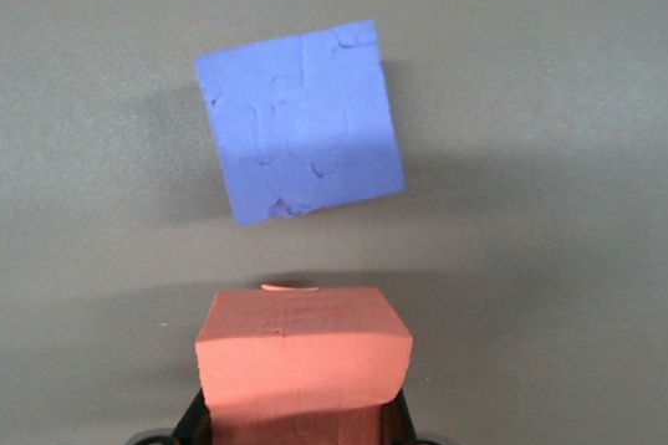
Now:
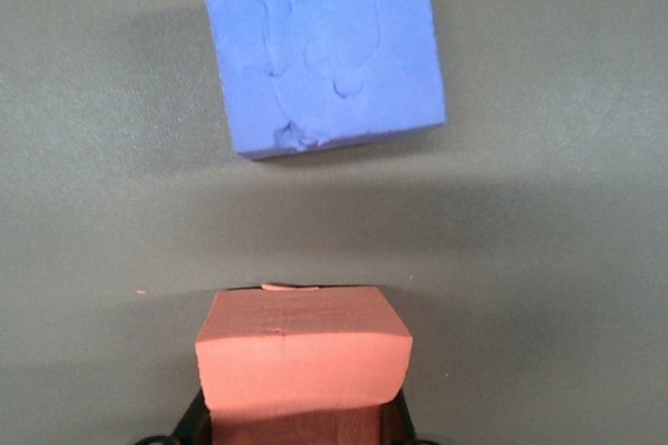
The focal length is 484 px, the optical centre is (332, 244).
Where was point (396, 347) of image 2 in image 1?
moved
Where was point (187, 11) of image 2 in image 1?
[188, 88]
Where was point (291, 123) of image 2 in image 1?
[280, 200]
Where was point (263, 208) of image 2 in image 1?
[262, 248]
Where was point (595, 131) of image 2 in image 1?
[543, 165]
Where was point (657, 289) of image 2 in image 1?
[604, 296]
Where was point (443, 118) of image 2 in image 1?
[402, 187]
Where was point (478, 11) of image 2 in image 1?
[437, 71]
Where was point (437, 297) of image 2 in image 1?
[414, 314]
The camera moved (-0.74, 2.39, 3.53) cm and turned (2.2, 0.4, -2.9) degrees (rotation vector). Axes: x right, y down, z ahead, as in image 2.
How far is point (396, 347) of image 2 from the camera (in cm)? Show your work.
Same point in image 1: it moved, so can't triangulate
Estimated depth ≈ 13.8 cm
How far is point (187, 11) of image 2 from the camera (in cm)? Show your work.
Same point in image 1: (188, 88)
Lens distortion: small
With the camera's turn undone = (188, 88) rotated by (-2.2, -0.4, 2.9) degrees = (194, 101)
Shift in y = 101 - 11 = 90 px
Pixels from centre = 101 - 244 = -143 px
Depth = (focal length · move down - pixels from centre · move ahead) / shift = (484 · 2.39 - (-143) · 3.53) / 90 = (1156.76 - (-504.79)) / 90 = 1661.55 / 90 = 18.5 cm
